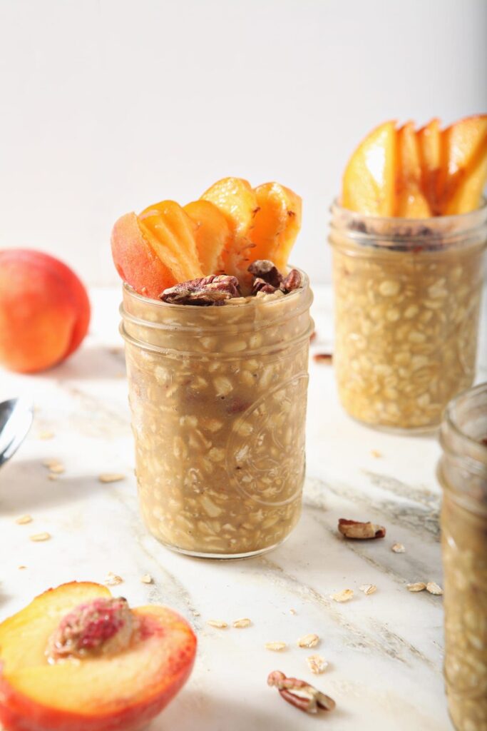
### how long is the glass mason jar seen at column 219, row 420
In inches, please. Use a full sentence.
The maximum extent of the glass mason jar seen at column 219, row 420 is roughly 3.9 inches.

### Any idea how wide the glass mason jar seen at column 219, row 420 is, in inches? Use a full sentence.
To grasp the glass mason jar seen at column 219, row 420, the gripper must open about 2.7 inches.

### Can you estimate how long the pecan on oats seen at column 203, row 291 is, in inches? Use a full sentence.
The estimated length of the pecan on oats seen at column 203, row 291 is 1.2 inches.

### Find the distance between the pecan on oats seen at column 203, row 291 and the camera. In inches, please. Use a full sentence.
As far as I can tell, the pecan on oats seen at column 203, row 291 is 20.5 inches from the camera.

